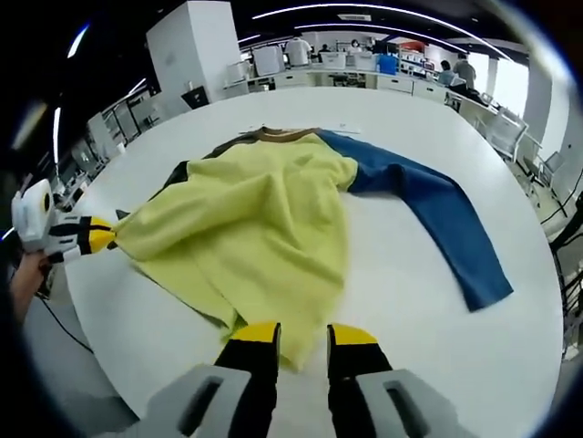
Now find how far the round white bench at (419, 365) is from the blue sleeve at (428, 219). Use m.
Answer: 0.161 meters.
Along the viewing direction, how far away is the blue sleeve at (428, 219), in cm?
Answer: 19.3 centimeters.
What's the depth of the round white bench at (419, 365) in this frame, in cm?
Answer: 10.7 centimeters.
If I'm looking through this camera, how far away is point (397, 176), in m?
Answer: 0.206 meters.
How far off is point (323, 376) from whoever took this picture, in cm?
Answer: 11.5 centimeters.
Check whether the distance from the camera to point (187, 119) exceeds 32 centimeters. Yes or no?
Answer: Yes.
